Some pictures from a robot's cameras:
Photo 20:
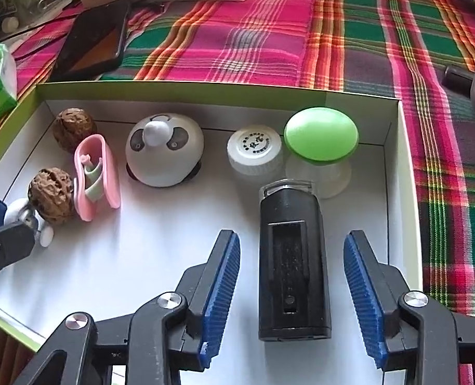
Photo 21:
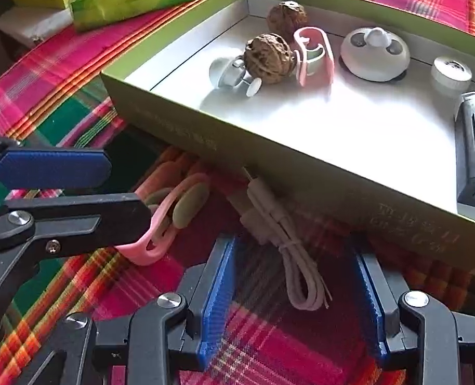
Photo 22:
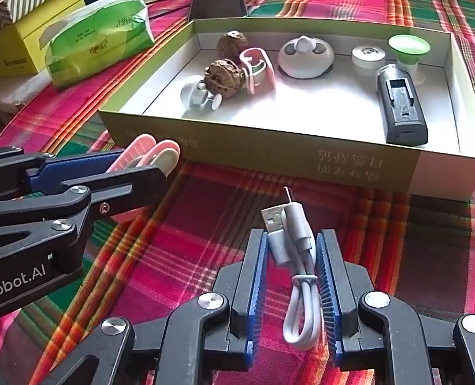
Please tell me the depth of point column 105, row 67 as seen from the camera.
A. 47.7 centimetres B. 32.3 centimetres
B
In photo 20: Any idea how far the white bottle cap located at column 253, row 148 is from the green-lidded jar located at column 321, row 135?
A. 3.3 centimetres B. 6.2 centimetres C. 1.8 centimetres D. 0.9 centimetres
A
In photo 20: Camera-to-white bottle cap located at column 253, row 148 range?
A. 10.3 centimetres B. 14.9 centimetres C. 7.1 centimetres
B
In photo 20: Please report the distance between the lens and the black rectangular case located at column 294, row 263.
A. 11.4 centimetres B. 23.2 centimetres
A
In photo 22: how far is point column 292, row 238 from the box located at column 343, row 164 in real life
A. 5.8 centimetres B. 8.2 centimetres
A
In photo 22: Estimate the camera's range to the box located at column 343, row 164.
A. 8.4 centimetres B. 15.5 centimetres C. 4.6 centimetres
B
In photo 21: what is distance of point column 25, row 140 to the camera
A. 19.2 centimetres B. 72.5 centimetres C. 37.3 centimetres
A
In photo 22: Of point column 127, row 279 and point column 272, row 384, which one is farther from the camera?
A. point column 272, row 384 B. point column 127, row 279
B
